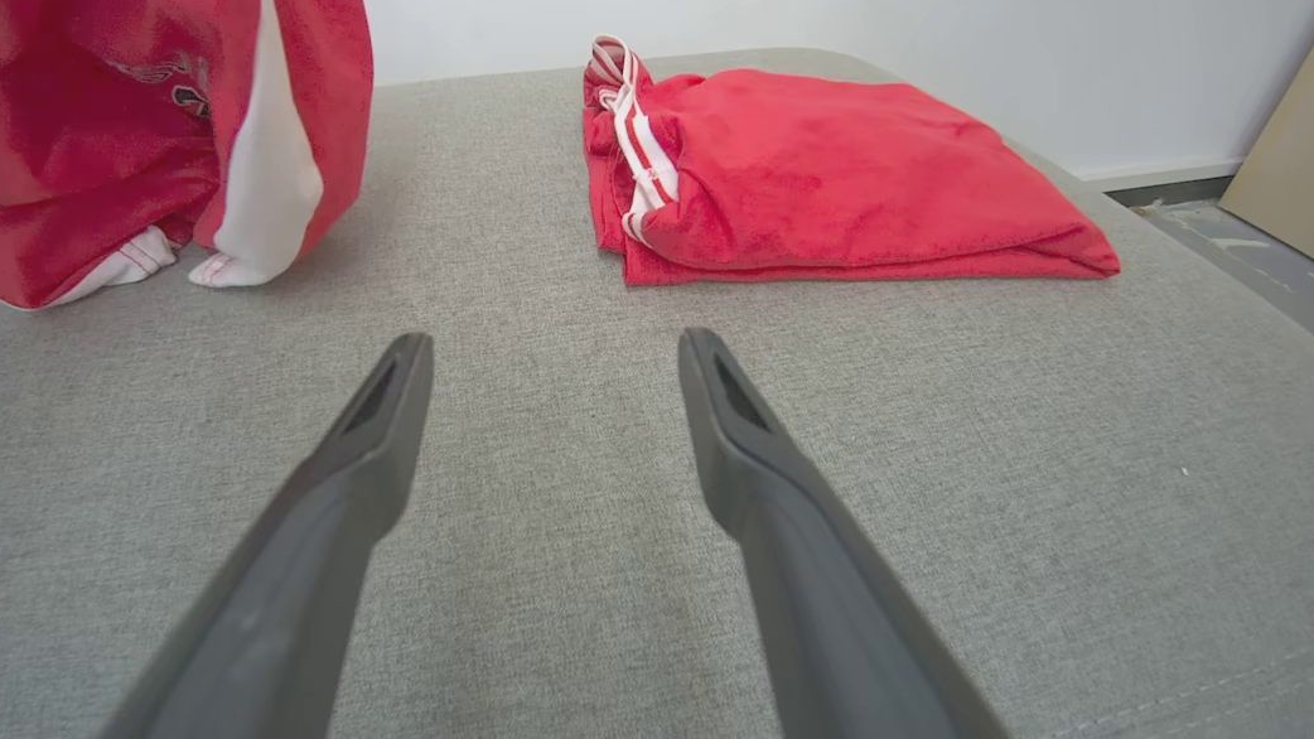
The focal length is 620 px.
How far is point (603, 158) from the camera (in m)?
0.31
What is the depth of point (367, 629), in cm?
16.1
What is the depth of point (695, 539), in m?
0.18
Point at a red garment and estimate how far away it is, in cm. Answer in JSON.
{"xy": [769, 175], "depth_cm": 23.2}
